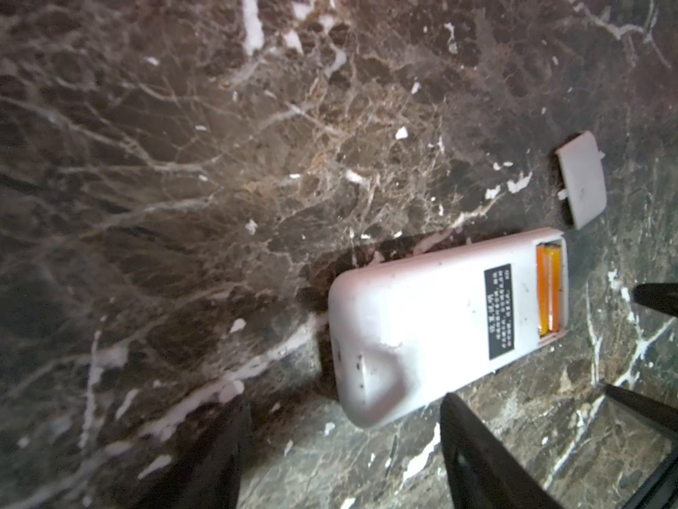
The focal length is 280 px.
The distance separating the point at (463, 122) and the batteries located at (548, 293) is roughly 8.9 cm.
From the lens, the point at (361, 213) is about 11.4 cm away.
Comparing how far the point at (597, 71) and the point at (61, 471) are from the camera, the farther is the point at (597, 71).
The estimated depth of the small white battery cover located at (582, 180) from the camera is 16.8 cm.
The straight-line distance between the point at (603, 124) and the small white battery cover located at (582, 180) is 5.1 cm.
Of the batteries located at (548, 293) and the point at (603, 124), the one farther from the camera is the point at (603, 124).
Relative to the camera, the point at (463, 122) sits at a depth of 13.3 cm.
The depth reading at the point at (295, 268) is 10.4 cm.
